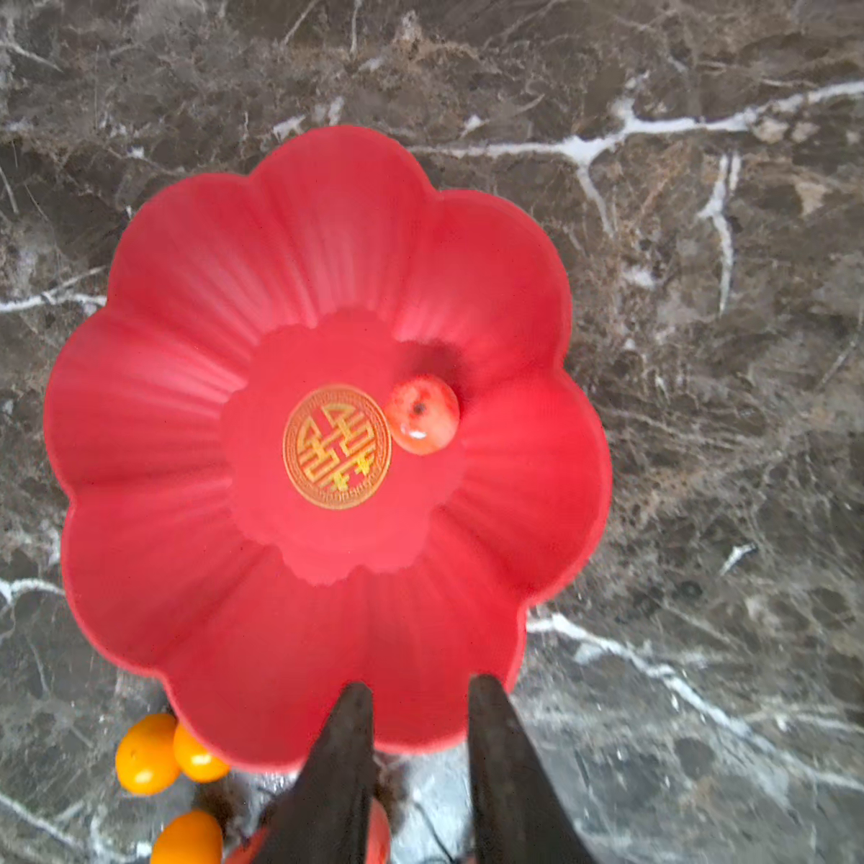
Input: If the image were cropped to keep only x < width / 2, would the part of the glossy red flower-shaped bowl at 285,559 be cut out?
Output: no
Input: Which half of the photo could you skip when looking for the orange fruit at 145,763, right or left?
Output: right
